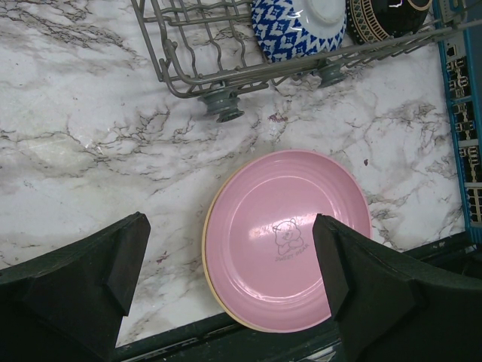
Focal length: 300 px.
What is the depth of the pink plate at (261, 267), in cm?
31.9
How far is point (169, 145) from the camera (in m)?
0.306
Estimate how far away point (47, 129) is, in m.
0.264
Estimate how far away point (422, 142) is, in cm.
45.0
